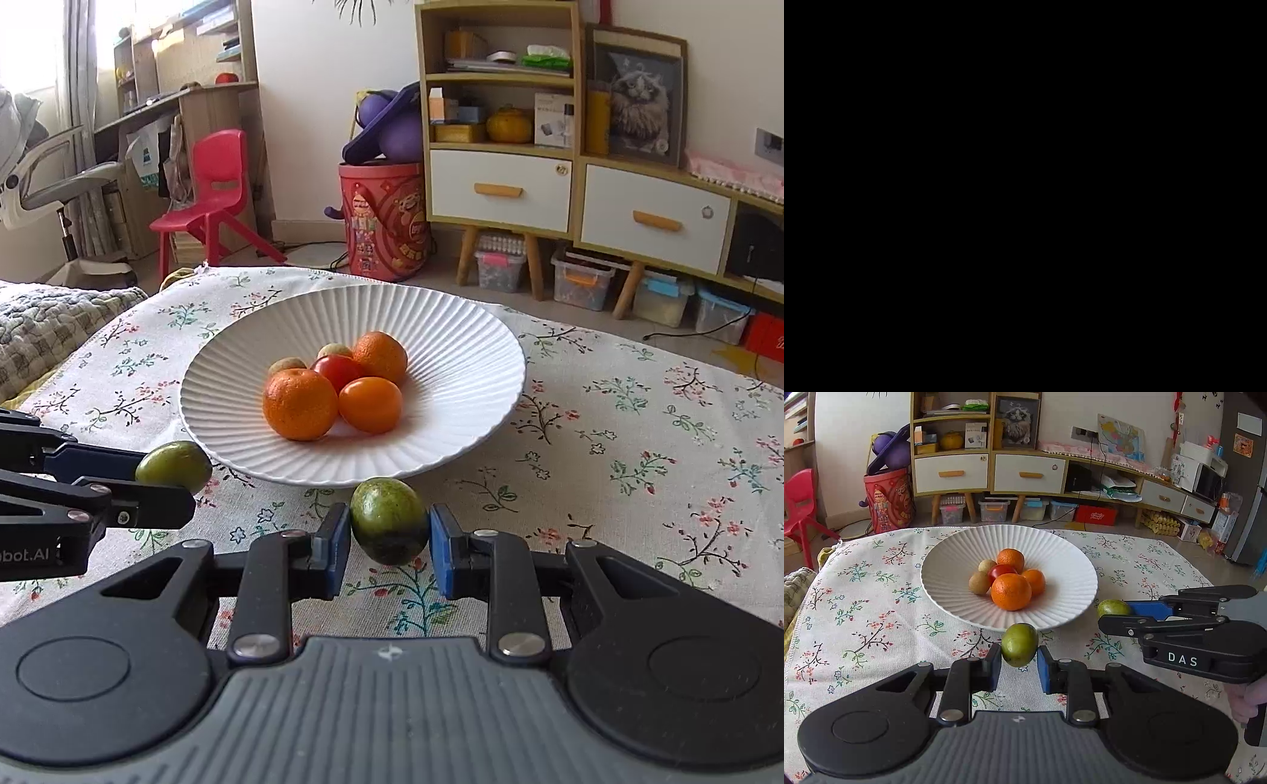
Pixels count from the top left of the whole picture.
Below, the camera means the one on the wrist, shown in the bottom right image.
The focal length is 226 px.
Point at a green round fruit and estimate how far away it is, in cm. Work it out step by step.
Location: (1020, 644)
Opposite edges: (1020, 623), (1020, 667)
Apparent size = 667 - 623 = 44 px
Actual size ~ 3.1 cm
Depth = focal length * actual size / apparent size = 226 * 3.1 / 44 = 15.9 cm
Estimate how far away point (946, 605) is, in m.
0.205
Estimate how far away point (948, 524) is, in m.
1.131
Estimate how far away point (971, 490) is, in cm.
100.4
